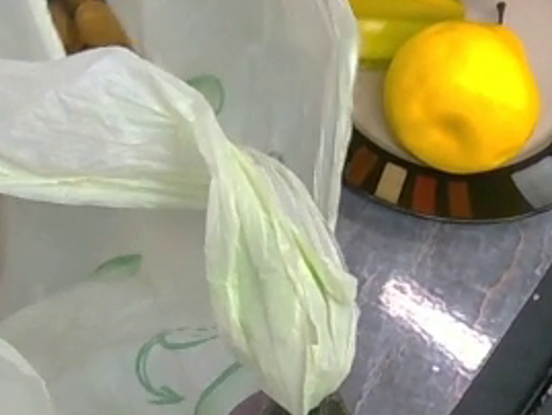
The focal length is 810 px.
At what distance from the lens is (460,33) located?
38.7 centimetres

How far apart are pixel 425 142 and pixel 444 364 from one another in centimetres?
11.4

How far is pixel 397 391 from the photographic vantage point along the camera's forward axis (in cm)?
40.5

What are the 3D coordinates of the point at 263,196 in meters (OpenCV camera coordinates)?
(-0.002, -0.002, 0.131)

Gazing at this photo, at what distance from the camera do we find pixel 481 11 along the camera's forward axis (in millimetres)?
455

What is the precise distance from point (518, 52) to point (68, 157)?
0.30m

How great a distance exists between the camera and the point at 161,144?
149mm

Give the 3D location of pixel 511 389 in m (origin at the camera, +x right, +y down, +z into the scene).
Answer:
(0.125, 0.096, 0.411)

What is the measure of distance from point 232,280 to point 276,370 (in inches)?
0.63

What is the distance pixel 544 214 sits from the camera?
0.43 meters

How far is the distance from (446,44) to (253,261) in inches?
11.15

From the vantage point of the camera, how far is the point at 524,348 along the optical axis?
418 mm

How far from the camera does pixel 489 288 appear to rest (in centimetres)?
42.2

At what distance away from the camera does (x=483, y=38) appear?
389 mm

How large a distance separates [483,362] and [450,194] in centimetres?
9.0

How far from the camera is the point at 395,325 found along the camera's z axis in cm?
41.4

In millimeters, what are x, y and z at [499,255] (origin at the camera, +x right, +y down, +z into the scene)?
(120, 26, 427)
